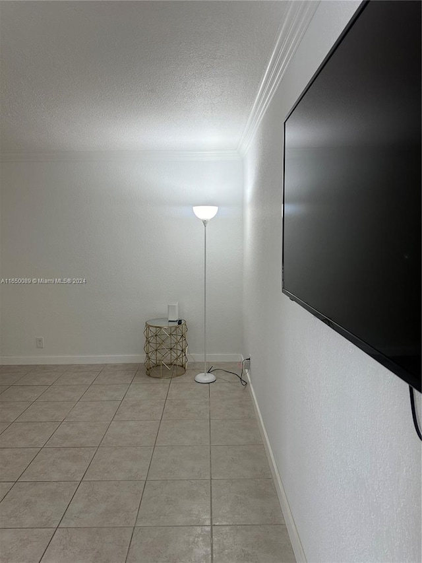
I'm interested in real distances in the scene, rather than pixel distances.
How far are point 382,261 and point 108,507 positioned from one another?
2088 mm

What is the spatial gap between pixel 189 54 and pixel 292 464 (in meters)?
2.16

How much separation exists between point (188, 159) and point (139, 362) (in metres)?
2.38

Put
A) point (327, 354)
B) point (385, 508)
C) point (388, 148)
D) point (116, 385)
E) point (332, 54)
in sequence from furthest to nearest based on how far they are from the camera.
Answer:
point (116, 385), point (327, 354), point (332, 54), point (385, 508), point (388, 148)

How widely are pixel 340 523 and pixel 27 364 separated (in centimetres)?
431

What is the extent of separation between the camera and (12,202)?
459 cm

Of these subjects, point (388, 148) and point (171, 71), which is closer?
point (388, 148)

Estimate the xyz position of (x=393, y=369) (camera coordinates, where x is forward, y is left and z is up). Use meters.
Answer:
(0.73, -0.32, -0.16)

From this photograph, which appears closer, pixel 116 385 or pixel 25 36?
pixel 25 36

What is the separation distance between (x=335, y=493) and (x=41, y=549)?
146 cm

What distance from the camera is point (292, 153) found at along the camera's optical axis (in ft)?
5.57

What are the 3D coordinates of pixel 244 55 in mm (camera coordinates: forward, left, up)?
(2225, -184, 1224)

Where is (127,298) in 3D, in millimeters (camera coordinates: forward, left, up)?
(4699, 957, -197)

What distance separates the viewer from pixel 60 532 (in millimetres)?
2014

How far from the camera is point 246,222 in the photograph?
13.8 ft

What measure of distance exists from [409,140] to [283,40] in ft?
5.29

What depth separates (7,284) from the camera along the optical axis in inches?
184

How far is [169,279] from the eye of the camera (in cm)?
469

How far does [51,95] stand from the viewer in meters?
2.83

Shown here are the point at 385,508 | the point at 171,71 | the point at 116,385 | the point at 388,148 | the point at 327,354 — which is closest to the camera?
the point at 388,148

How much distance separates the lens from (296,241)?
1601 mm

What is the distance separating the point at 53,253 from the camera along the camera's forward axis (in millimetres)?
4637

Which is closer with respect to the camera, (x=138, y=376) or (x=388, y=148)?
(x=388, y=148)
